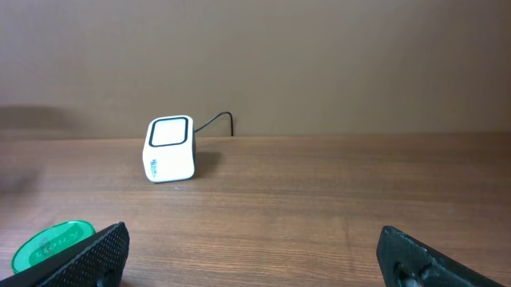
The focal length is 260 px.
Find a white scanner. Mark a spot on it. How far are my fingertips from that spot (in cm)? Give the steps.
Where the fingertips would meet: at (252, 237), depth ≈ 9.5 cm
White scanner: at (169, 147), depth ≈ 46.7 cm
Ahead = object depth − fingertip depth = 46.7 − 9.5 = 37.2 cm
Right of the fingertips ≈ -15.0 cm
Down from the fingertips ≈ -2.7 cm
Total distance = √(ahead² + right² + down²) = √(37.2² + (-15.0)² + (-2.7)²) = 40.2 cm
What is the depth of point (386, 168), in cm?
46.9
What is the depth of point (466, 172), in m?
0.443
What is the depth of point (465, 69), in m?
0.519
